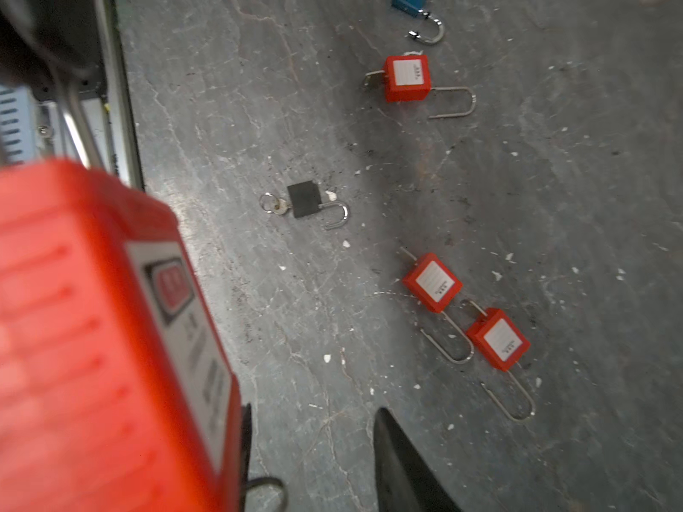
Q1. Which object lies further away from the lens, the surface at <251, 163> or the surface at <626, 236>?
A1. The surface at <626, 236>

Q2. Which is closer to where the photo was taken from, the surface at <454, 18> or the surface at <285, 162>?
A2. The surface at <285, 162>

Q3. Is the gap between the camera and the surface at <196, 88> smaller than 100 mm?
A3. No

